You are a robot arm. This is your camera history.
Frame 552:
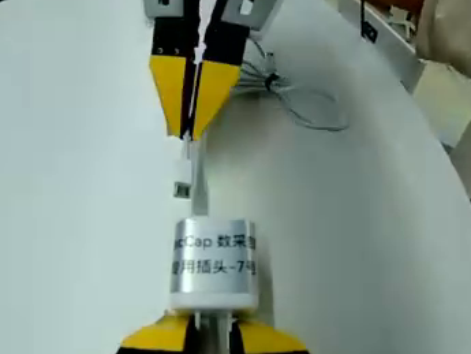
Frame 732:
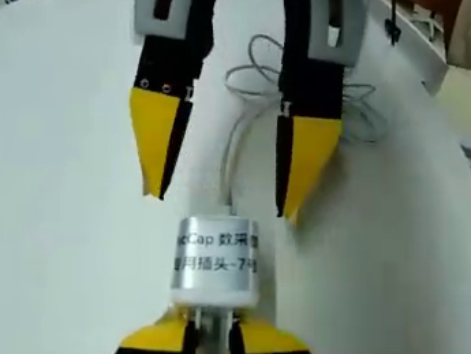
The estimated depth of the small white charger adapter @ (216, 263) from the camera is 10.4 centimeters.
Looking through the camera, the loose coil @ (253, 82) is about 23.2 centimeters away.
